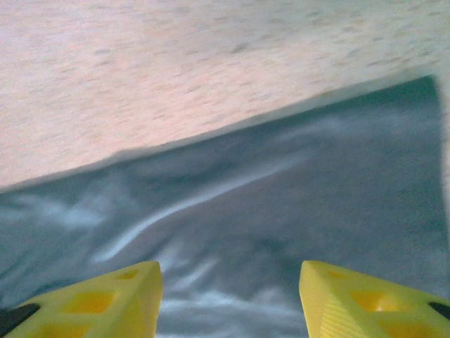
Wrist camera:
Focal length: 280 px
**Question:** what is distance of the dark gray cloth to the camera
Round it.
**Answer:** 20 cm

